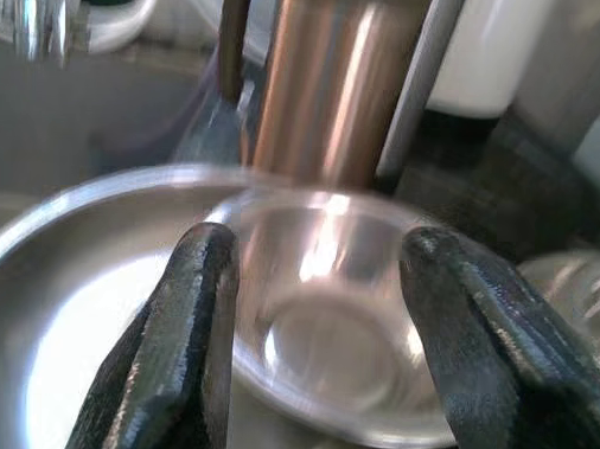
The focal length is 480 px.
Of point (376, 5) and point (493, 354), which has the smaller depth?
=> point (493, 354)
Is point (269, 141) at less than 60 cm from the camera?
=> yes
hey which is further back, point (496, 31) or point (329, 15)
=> point (496, 31)
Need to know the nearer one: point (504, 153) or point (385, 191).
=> point (385, 191)
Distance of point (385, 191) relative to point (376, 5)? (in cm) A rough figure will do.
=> 14 cm
